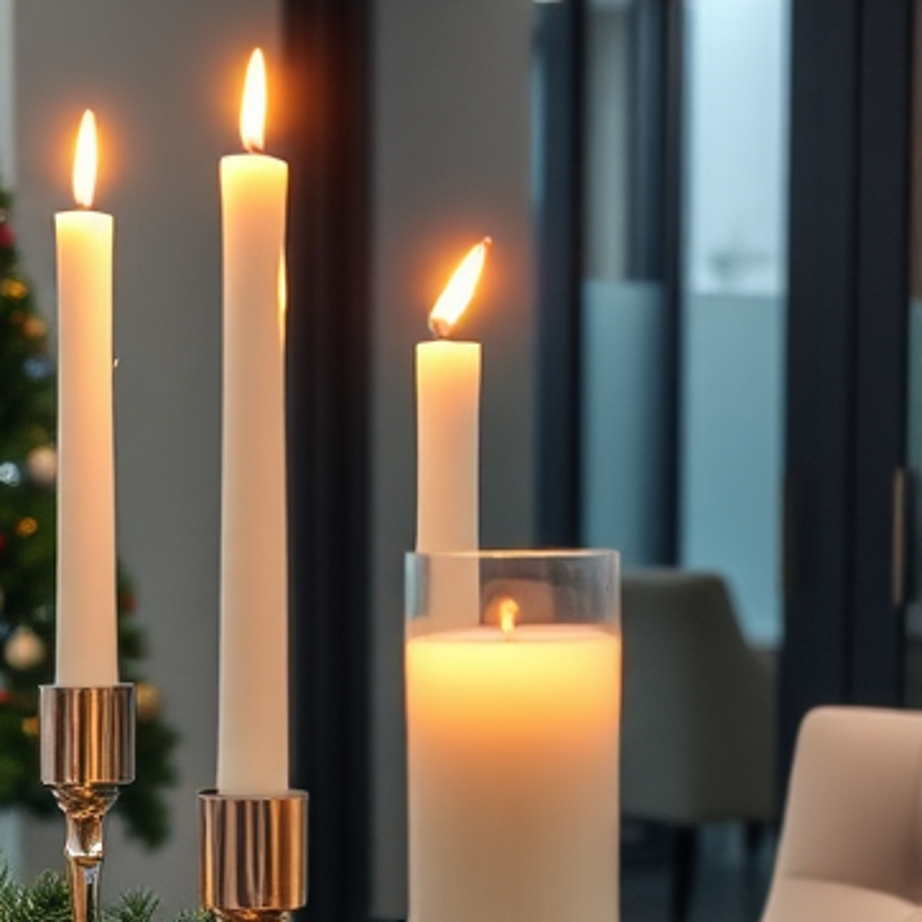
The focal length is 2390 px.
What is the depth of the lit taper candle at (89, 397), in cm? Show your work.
Edges: (89, 111), (85, 686)
True span ≈ 20.7 cm
Apparent span = √((89 − 85)² + (686 − 111)²) = 575 px
Distance from the camera = focal length × true span / apparent span = 2390 × 20.7 / 575 = 86.0 cm
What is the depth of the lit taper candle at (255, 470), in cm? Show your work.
Edges: (255, 52), (255, 796)
True span ≈ 21.4 cm
Apparent span = 796 − 52 = 744 px
Distance from the camera = focal length × true span / apparent span = 2390 × 21.4 / 744 = 68.7 cm
